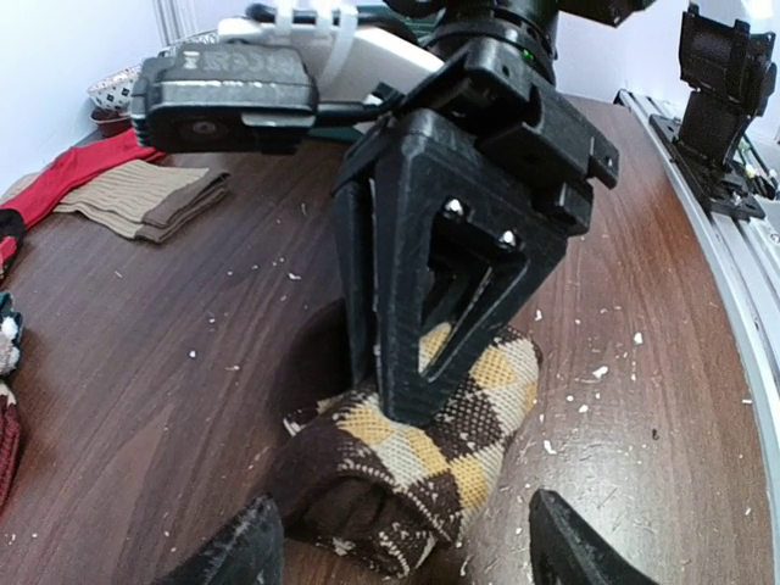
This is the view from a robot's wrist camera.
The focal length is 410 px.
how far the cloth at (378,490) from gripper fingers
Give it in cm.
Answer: 0.9
